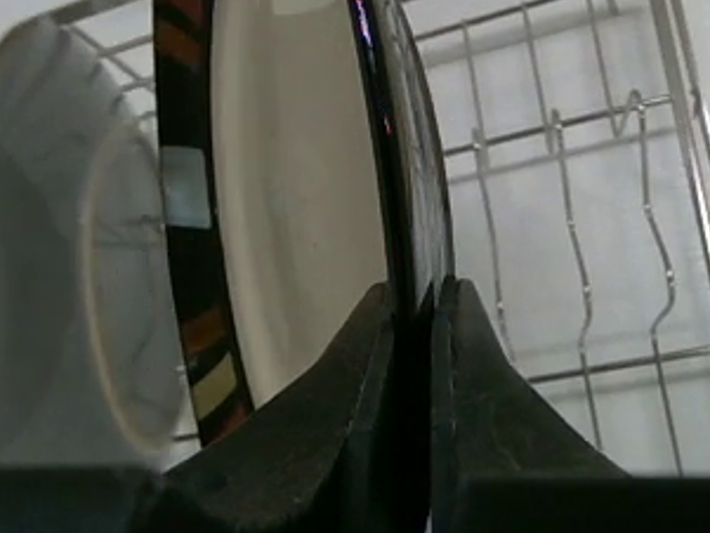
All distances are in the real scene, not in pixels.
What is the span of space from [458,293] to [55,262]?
0.690 ft

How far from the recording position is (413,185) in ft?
0.425

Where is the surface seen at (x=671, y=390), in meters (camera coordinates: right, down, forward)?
(0.133, 0.052, 0.386)

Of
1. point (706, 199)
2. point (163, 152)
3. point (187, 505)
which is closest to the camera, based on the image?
point (187, 505)

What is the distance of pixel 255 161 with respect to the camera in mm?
257

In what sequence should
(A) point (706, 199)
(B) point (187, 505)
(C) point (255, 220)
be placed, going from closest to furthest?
(B) point (187, 505), (C) point (255, 220), (A) point (706, 199)

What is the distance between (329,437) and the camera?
0.288 feet

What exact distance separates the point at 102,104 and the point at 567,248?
20.7cm

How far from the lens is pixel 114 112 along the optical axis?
1.138 feet

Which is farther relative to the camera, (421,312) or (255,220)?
(255,220)

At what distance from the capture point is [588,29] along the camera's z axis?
0.430 m

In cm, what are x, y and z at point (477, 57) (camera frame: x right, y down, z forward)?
(6.1, -10.4, 45.3)

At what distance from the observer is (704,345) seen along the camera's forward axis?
0.383 meters

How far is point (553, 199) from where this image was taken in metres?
0.423

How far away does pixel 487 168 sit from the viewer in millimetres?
440

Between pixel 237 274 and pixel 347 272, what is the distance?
64 millimetres

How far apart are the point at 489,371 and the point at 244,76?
165 mm

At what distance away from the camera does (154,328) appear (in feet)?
1.188

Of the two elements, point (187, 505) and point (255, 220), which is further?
point (255, 220)

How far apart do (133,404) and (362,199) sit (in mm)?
172

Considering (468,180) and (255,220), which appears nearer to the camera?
(255,220)

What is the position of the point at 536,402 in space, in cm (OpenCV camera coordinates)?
(1.9, 1.4, 9.6)

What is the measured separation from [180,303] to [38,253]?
0.051 m
